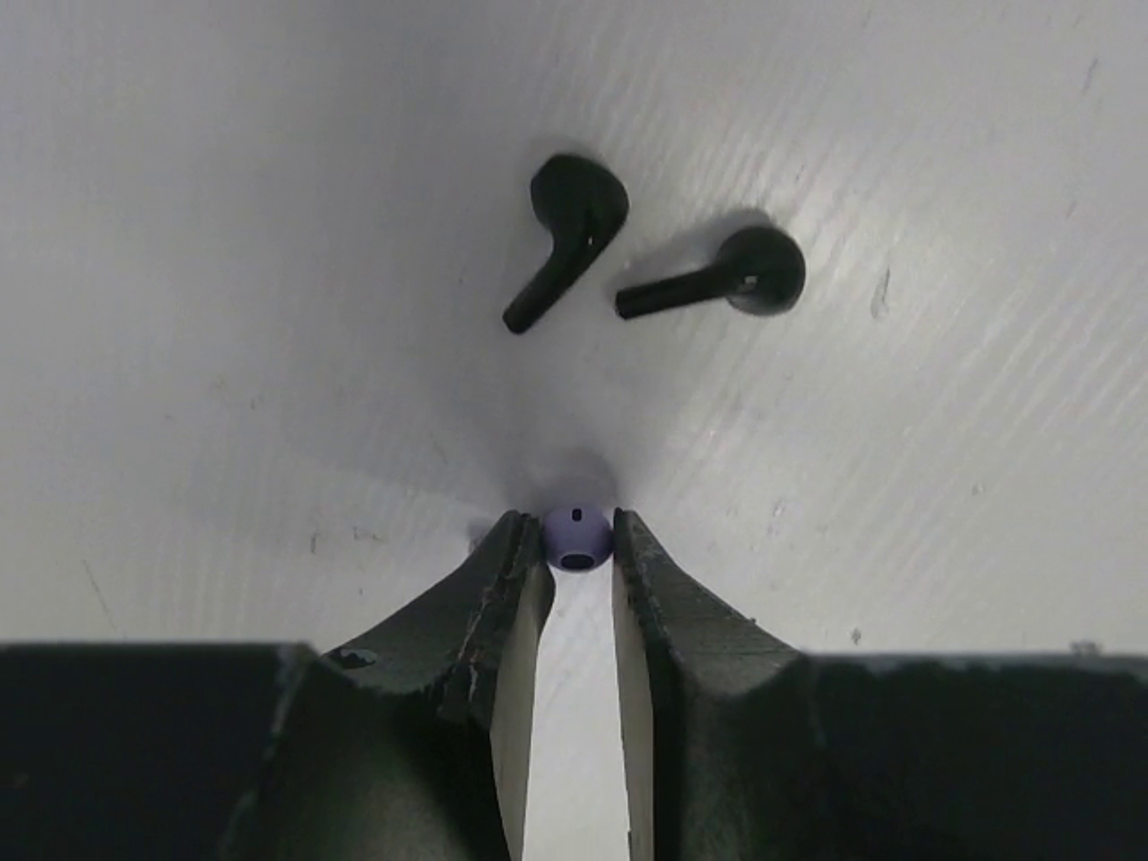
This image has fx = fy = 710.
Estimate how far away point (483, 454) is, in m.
0.144
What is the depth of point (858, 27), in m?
0.106
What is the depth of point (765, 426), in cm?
14.2
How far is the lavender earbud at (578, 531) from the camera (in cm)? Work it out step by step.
True size ≈ 1.3 cm
Edges: (578, 508), (578, 571)
Size in the image = 571 - 508 = 63 px
Depth = focal length × true size / size in the image = 710 × 1.3 / 63 = 14.7 cm
